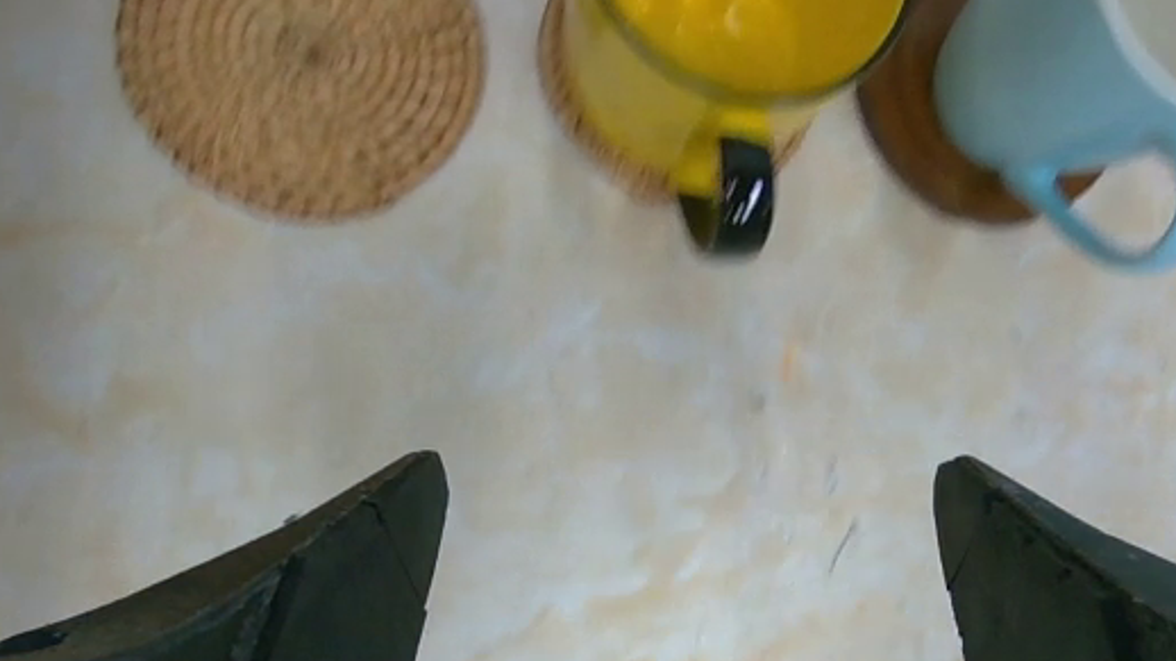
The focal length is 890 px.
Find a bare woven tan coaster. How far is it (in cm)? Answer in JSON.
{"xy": [298, 35], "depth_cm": 27.6}
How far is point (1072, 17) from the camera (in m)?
0.23
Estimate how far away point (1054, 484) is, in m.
0.34
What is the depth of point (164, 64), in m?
0.27
